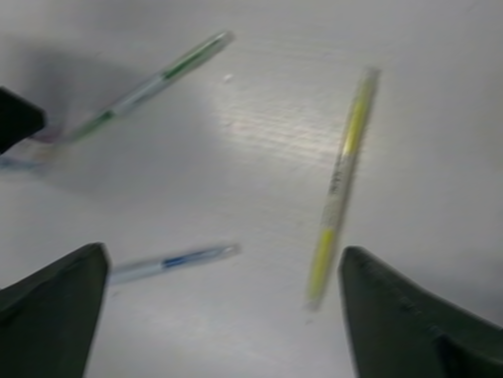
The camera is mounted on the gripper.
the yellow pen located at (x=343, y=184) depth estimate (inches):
12.2
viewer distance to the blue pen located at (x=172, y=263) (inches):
13.9
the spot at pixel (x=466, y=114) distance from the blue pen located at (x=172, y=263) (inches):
8.3
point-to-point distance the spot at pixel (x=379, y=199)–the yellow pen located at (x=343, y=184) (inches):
0.9
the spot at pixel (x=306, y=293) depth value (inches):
12.6
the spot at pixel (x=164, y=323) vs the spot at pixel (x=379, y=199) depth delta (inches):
2.1
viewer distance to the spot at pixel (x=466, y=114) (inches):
11.3
